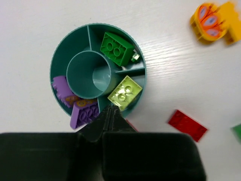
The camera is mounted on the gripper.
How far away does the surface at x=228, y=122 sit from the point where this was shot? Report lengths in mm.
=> 268 mm
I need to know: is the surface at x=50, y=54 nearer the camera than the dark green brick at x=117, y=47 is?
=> nope
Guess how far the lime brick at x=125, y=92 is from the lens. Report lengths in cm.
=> 23 cm
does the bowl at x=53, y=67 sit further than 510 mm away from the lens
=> nope
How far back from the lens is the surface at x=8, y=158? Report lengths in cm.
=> 3 cm
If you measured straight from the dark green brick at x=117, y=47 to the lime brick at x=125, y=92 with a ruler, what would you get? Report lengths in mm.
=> 69 mm
